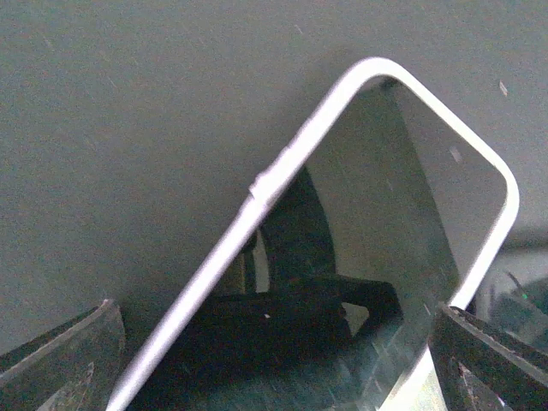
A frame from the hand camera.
Input: Which one's nearer, point (414, 197) or point (194, 306)?
Output: Point (194, 306)
Input: Let me know the depth of the white case at (270, 181). I need it in m.
Output: 0.102 m
Input: Say which is more distant from the camera: point (96, 334) or point (273, 46).
Output: Point (273, 46)
Input: For this image, determine the depth of point (84, 306). I need it in m.
Output: 0.093 m
